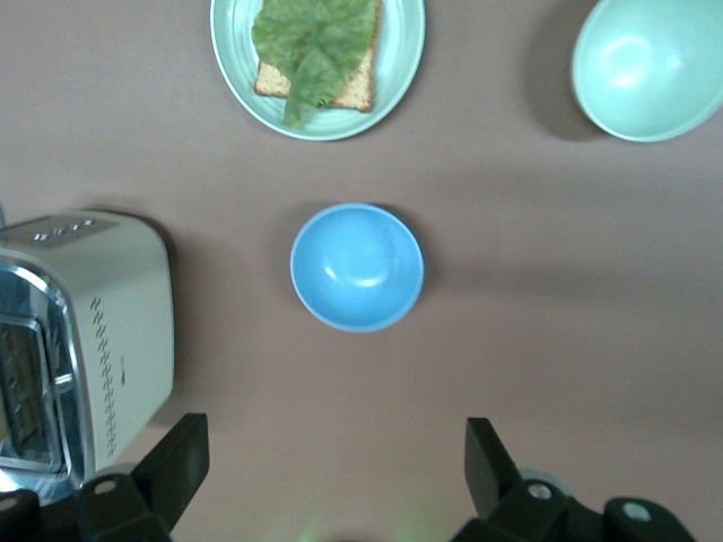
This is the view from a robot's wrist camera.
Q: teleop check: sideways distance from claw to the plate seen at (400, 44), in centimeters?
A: right by 4.3
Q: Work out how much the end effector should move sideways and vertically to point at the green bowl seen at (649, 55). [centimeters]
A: right by 27.1; up by 24.3
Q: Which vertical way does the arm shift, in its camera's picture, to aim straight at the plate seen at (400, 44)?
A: up
